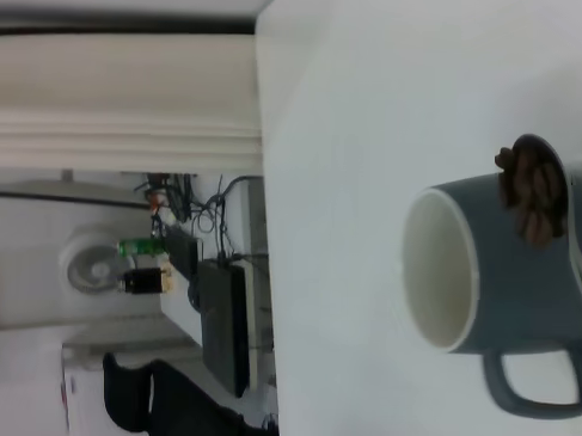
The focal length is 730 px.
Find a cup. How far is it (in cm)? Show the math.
Position in the image: (490, 295)
Edge pixels: (462, 181), (529, 416)
Apparent size = sqrt((529 - 462)^2 + (416 - 181)^2) = 244 px
True size ≈ 11.2 cm
Depth = focal length * true size / apparent size = 730 * 11.2 / 244 = 33.5 cm
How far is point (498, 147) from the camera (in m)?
0.440
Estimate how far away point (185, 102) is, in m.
0.913
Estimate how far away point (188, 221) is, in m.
1.883
